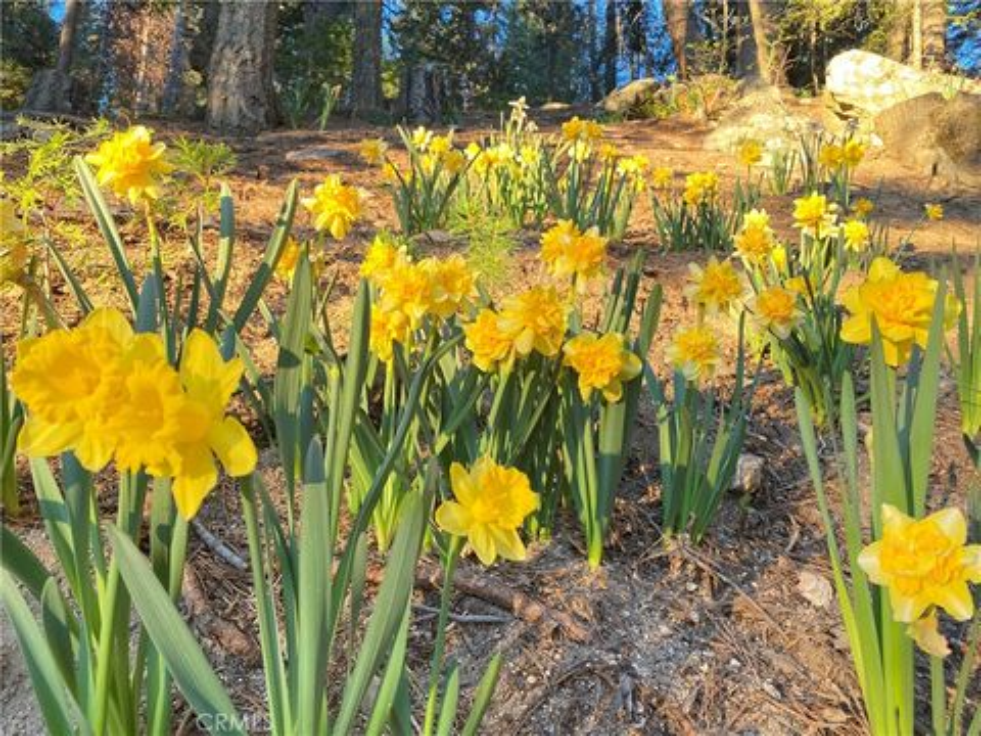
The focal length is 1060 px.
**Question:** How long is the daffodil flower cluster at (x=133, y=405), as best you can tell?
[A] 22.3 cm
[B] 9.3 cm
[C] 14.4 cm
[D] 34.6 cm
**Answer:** [C]

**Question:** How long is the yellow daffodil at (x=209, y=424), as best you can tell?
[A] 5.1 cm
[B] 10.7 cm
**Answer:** [B]

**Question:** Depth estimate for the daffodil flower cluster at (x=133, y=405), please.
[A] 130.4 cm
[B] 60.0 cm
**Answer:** [B]

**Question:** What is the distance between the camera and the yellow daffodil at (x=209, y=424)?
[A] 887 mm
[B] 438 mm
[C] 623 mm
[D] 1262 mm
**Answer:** [C]

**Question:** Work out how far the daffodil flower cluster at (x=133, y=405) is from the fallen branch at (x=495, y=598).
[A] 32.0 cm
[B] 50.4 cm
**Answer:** [B]

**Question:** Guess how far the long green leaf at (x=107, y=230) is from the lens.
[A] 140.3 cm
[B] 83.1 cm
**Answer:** [B]

